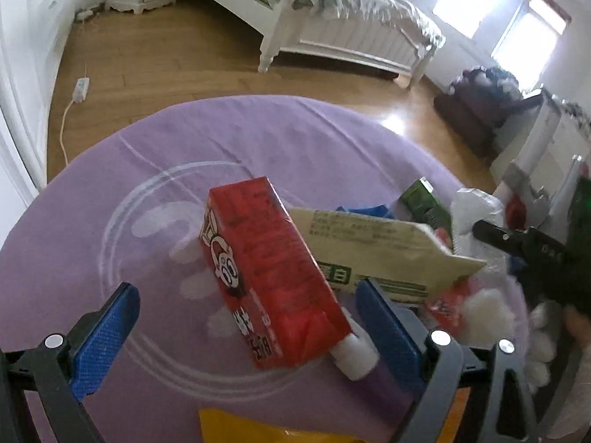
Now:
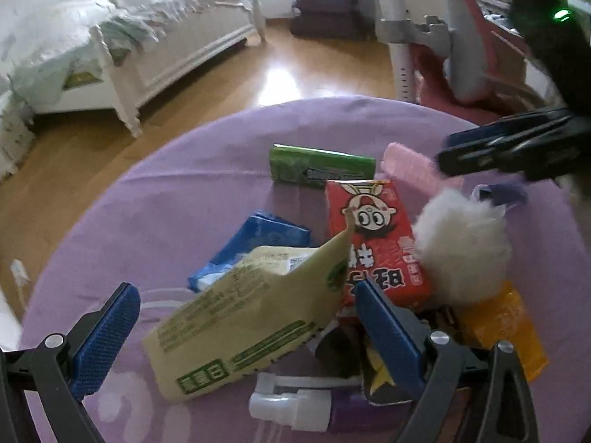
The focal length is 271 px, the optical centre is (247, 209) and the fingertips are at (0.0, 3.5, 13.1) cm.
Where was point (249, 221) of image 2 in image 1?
[381, 207]
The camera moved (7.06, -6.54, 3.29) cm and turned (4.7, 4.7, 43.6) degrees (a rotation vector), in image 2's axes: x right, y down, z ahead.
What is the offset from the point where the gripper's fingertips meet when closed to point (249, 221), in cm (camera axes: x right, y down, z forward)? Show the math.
Same point in image 1: (381, 207)
Lens distortion: too large to triangulate
Depth by eye ≈ 18.5 cm
Right of the camera = (x - centre x) · depth / focal length = (249 - 247) · 18.5 / 271 = 0.1 cm
Down from the camera = (y - centre y) · depth / focal length = (221 - 209) · 18.5 / 271 = 0.8 cm
Offset = (right, down, depth) - fingertips = (0.1, 0.8, 18.5) - (0.0, 3.5, 13.1) = (0.1, -2.7, 5.4) cm
Between the fingers? no
